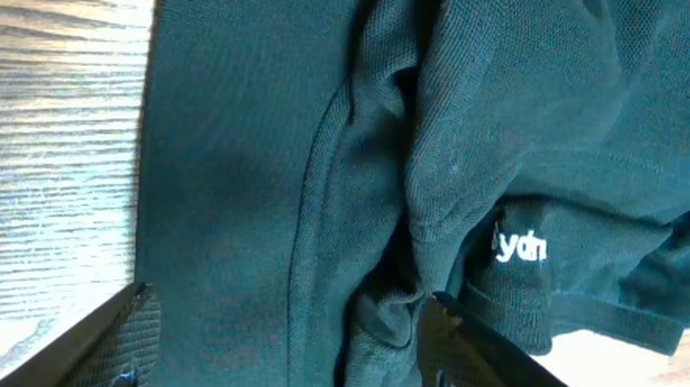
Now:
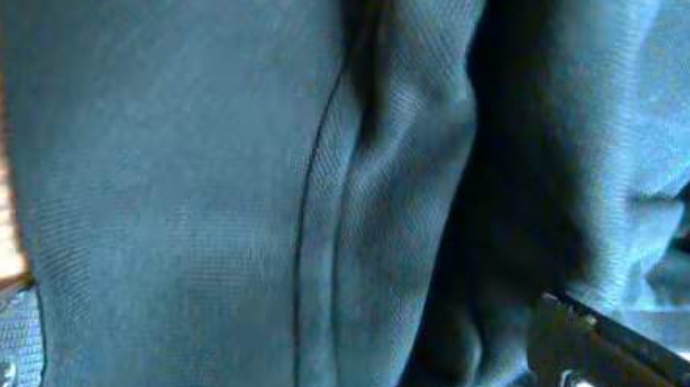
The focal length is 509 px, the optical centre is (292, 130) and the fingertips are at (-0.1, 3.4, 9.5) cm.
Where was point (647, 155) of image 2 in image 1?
[635, 186]
